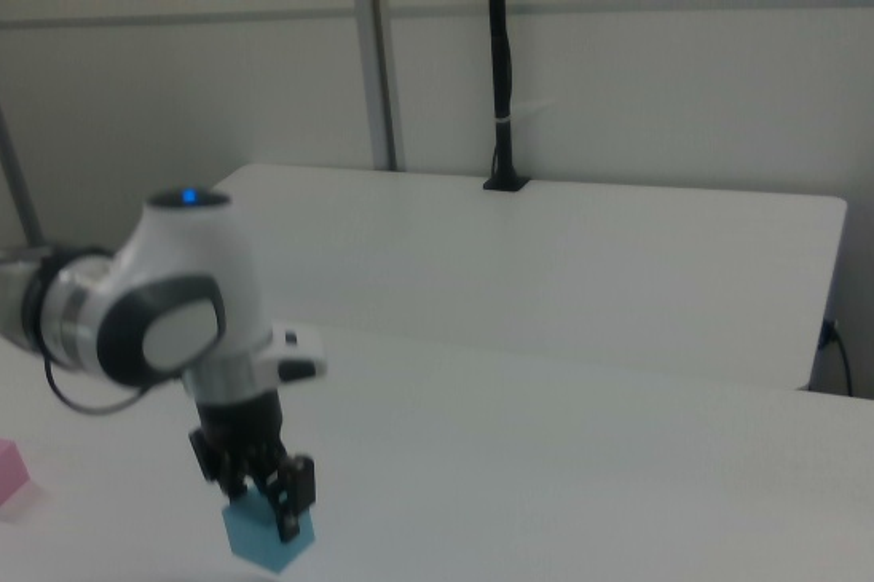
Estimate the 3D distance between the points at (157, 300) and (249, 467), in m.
0.227
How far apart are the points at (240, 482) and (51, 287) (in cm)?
30.0
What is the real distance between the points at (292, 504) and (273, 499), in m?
0.025
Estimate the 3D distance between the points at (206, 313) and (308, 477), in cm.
20.8
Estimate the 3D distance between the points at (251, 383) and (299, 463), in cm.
9.5
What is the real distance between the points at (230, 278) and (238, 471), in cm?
22.2
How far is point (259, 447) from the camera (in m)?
0.878
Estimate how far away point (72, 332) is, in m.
0.723
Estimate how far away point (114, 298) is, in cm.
70.8
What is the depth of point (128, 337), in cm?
70.7
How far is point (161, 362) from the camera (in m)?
0.728
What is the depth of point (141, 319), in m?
0.708
